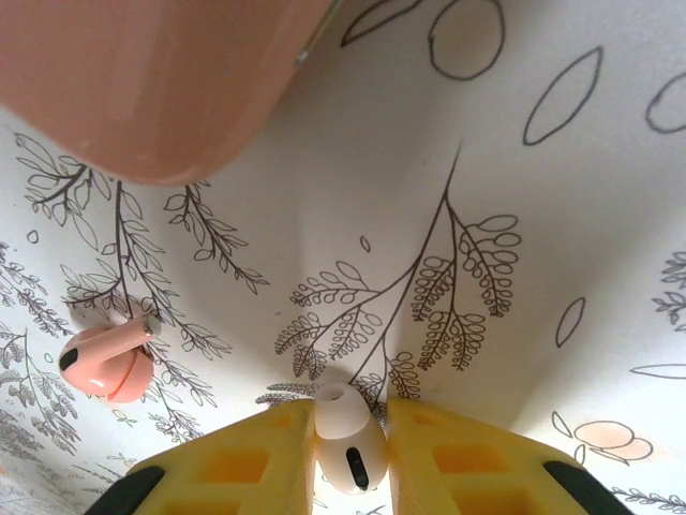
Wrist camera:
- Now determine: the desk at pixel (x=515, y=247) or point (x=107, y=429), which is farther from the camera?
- point (x=107, y=429)
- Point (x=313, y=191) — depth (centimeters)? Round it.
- 6 cm
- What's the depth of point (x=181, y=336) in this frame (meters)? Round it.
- 0.10 m
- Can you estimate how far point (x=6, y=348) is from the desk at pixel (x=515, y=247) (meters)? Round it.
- 0.16 m
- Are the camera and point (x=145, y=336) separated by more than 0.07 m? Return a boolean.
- true
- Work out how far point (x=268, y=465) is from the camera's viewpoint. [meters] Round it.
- 0.06 m
